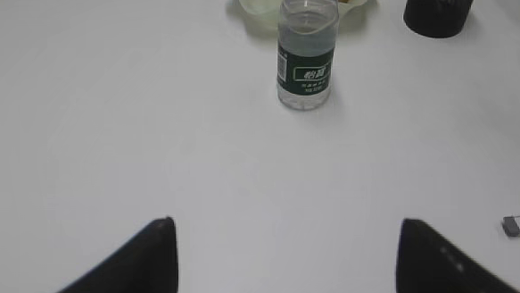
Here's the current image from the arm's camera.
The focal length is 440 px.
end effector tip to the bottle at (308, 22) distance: 31.5cm.
